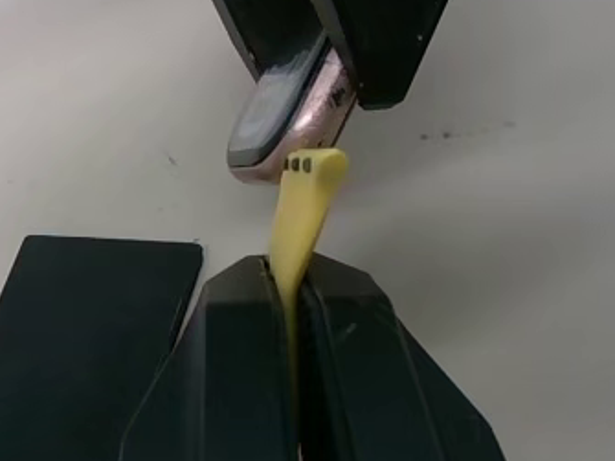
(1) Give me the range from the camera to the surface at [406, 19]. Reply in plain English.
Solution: About 9.4 cm.
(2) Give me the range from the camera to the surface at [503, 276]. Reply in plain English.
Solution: About 14.1 cm.
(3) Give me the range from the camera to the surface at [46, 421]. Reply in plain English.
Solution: About 16.5 cm.
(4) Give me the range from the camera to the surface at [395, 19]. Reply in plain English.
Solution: About 9.3 cm.
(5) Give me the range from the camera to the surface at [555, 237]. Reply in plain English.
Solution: About 14.0 cm.
